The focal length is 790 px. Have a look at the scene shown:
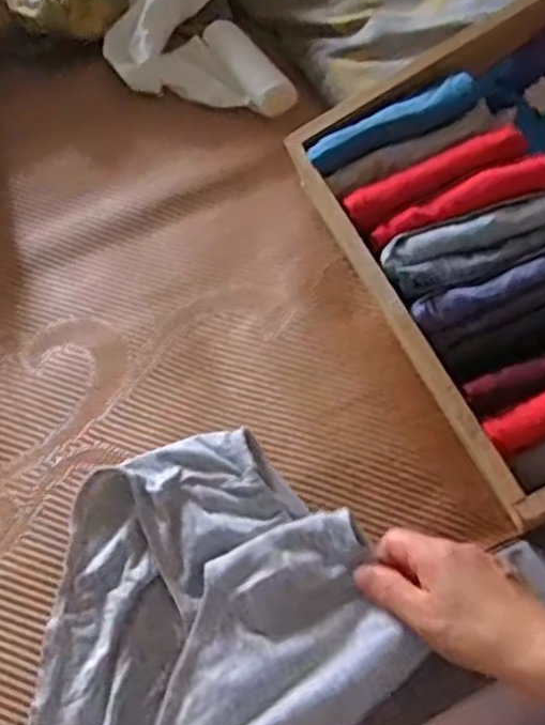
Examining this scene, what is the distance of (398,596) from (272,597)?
82 mm

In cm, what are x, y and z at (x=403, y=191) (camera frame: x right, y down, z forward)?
(10.3, -13.6, 63.3)

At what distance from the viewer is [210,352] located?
0.673 m

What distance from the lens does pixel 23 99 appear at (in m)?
0.841

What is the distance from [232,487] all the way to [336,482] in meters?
0.082

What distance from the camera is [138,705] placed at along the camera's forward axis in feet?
1.685

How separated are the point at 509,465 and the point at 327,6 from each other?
54.6 centimetres

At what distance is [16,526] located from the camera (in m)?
0.573

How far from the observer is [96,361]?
2.161 ft

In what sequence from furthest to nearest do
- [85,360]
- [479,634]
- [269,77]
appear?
[269,77] → [85,360] → [479,634]

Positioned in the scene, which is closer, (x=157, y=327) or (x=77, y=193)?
(x=157, y=327)

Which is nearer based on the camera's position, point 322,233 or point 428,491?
point 428,491

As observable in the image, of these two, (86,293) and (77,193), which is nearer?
(86,293)

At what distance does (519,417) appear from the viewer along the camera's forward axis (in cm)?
56.7

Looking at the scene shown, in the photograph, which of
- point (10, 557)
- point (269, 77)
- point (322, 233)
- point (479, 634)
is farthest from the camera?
point (269, 77)

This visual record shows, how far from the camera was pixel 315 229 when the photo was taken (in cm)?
73.5

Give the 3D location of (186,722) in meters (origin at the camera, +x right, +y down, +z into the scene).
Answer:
(-0.054, 0.223, 0.499)

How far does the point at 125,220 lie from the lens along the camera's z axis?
0.765m

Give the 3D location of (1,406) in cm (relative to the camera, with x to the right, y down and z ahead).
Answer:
(-22.2, 3.6, 63.0)

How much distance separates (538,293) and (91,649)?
16.04 inches

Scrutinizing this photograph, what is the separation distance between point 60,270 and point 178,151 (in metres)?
0.193

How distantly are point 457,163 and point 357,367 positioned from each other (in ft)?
0.595

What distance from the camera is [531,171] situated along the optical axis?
2.040 ft
